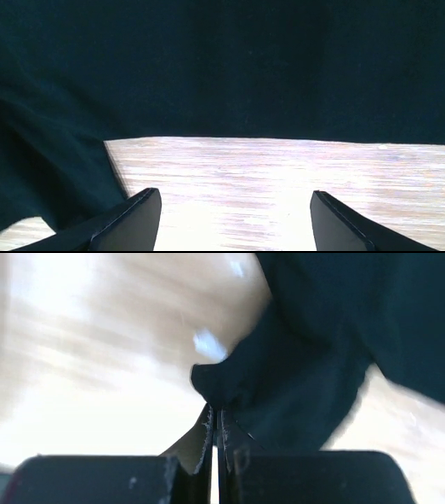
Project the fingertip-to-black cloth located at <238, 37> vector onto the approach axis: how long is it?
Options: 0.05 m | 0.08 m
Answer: 0.08 m
